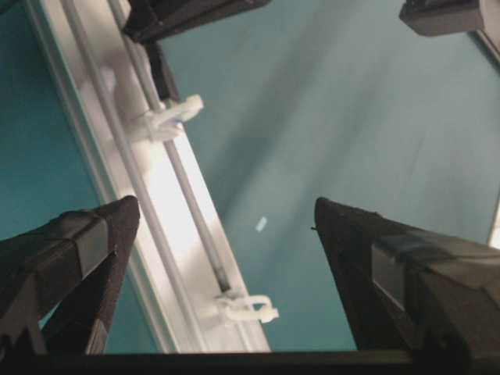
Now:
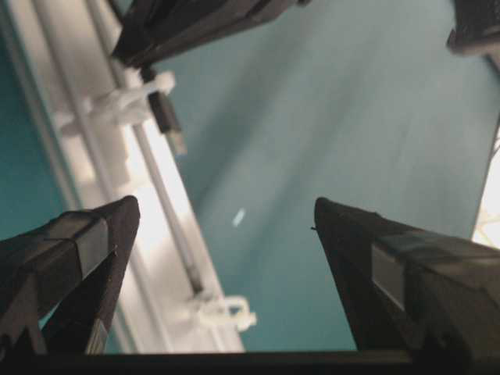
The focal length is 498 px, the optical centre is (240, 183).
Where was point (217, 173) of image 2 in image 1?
[241, 182]
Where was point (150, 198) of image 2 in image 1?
[180, 206]
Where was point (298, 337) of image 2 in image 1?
[318, 334]
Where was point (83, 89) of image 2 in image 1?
[119, 107]
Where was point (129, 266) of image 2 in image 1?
[163, 266]
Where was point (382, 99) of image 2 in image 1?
[397, 109]
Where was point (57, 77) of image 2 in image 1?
[98, 100]
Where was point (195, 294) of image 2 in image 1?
[223, 292]
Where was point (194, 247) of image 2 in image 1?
[221, 249]
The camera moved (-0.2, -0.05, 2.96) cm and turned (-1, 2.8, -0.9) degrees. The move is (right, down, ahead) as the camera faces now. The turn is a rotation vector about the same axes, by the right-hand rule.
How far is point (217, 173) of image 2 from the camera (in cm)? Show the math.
Same point in image 1: (241, 182)
Lens distortion: small
Corrected for the turn = (241, 182) rotated by (1, -2.8, 0.9) degrees = (217, 173)
Disparity in x = 217 - 217 = 0 px, too small to triangulate
Depth by eye ≈ 34.4 cm
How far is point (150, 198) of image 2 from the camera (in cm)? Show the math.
Same point in image 1: (180, 206)
Lens distortion: small
Corrected for the turn = (180, 206) rotated by (1, -2.8, 0.9) degrees = (155, 196)
Disparity in x = 155 - 150 = 5 px, too small to triangulate
Depth by eye ≈ 27.9 cm
